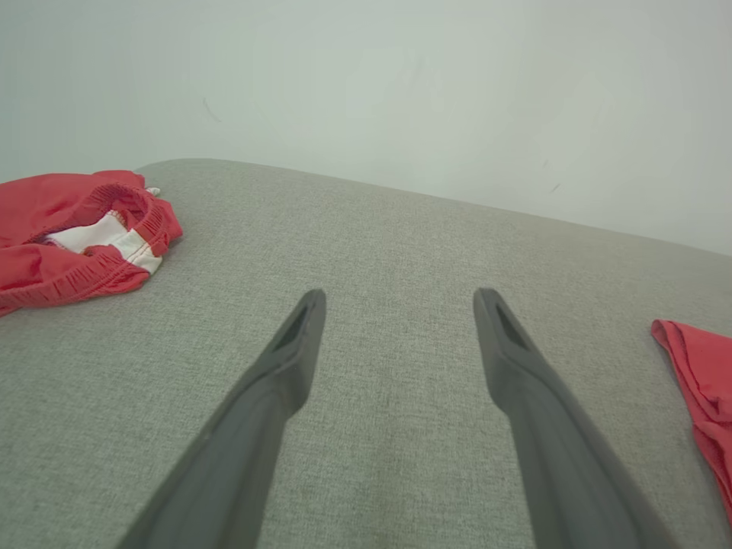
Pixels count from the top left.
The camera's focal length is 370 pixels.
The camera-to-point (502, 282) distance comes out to 29 cm.
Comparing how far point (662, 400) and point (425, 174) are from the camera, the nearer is point (662, 400).
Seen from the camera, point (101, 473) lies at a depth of 16 cm.
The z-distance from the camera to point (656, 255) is 39 cm.
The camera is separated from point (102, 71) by 59 cm.
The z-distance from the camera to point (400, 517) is 16 cm.
